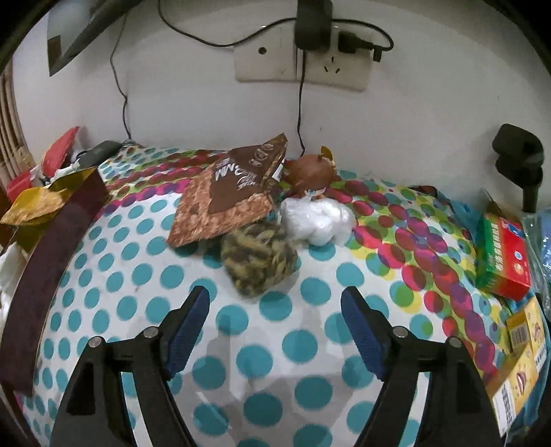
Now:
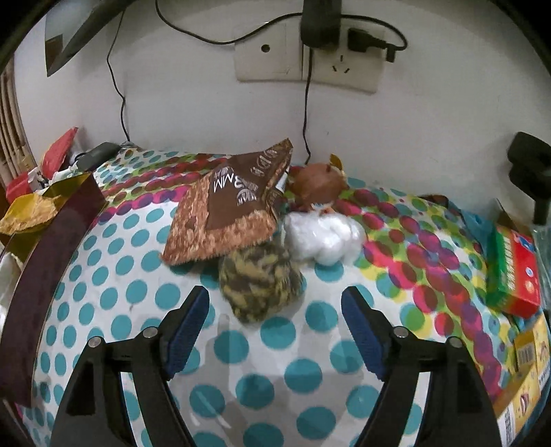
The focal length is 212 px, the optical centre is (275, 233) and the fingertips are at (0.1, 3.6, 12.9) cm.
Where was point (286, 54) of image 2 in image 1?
[281, 56]
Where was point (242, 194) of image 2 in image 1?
[242, 180]
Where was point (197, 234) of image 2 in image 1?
[200, 218]
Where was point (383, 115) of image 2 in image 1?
[372, 112]
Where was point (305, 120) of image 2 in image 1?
[299, 116]
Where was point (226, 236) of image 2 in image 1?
[228, 218]
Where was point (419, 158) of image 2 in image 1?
[407, 151]
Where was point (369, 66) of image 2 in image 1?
[359, 66]
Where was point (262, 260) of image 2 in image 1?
[261, 235]
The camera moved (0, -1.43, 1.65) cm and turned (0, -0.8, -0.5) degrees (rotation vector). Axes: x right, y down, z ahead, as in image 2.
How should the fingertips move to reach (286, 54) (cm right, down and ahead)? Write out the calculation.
Same point in image 1: (281, 56)
Lens distortion: too large to triangulate
Depth ≈ 17.5 cm
Right of the camera ≈ 1.2 cm
Down from the camera ≈ -20.2 cm
From the fingertips = (right, down, depth) − fingertips = (1.2, -20.2, 17.5) − (0.1, 3.6, 12.9) = (1.1, -23.8, 4.6) cm
Between the fingers? no
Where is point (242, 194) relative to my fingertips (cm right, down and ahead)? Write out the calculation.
Same point in image 1: (242, 180)
Lens distortion: small
Without the rotation = (242, 180) rotated by (0, 0.8, 0.5) degrees = (245, 180)
Disparity in y = 180 − 194 = -14 px
Pixels from centre = 180 − 233 = -53 px
Depth = (focal length × move down − pixels from centre × move ahead) / disparity = (212 × (-1.43) − (-53) × 1.65) / (-14) = (-303.16 − (-87.45)) / (-14) = -215.71 / (-14) = 15.4 cm
Right of the camera = (x − centre x) × depth / focal length = (242 − 275) × 15.4 / 212 = -2.4 cm
Down from the camera = (y − centre y) × depth / focal length = (194 − 233) × 15.4 / 212 = -2.8 cm
From the fingertips = (right, down, depth) − fingertips = (-2.4, -2.8, 15.4) − (0.1, 3.6, 12.9) = (-2.5, -6.4, 2.5) cm
Between the fingers? no
